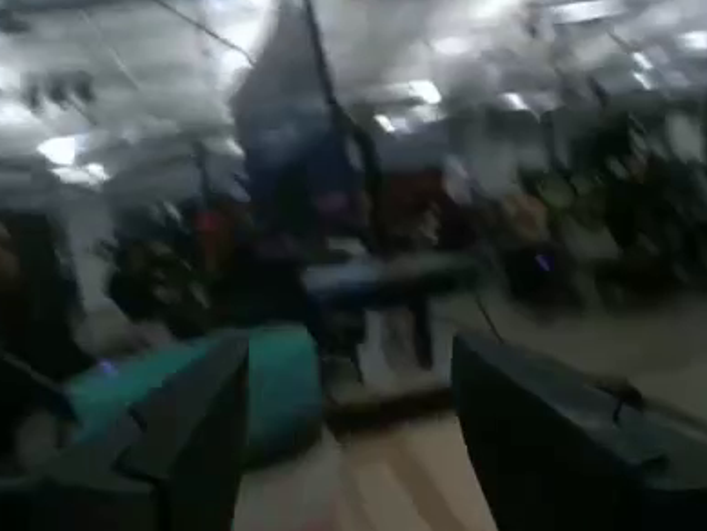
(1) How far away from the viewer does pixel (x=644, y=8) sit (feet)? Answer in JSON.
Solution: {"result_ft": 11.3}
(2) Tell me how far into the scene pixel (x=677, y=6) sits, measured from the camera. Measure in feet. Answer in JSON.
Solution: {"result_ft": 11.1}
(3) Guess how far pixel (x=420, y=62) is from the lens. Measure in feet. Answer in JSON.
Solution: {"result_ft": 12.0}
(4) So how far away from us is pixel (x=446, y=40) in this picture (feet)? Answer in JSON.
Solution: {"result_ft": 11.9}
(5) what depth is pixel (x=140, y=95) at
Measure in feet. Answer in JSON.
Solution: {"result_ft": 11.4}
